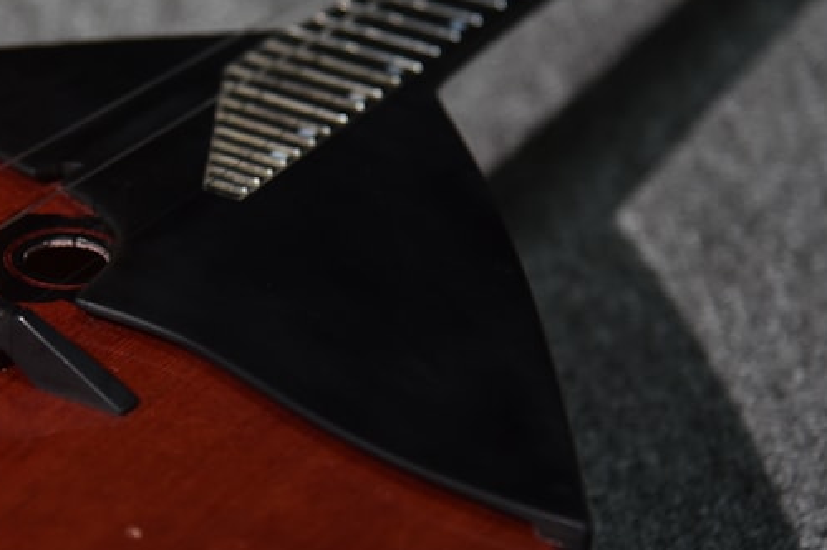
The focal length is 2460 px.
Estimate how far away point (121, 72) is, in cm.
69.9
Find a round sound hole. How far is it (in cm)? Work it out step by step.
Location: (58, 259)
Endpoints: (7, 262), (108, 255)
Size in the image = sqrt((108 - 7)^2 + (262 - 255)^2) = 101 px
Physical size: about 2.6 cm
Depth = focal length * physical size / size in the image = 2460 * 2.6 / 101 = 63.3 cm
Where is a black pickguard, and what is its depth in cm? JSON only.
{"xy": [299, 257], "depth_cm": 61.5}
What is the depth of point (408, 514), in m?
0.551
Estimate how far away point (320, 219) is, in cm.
63.1
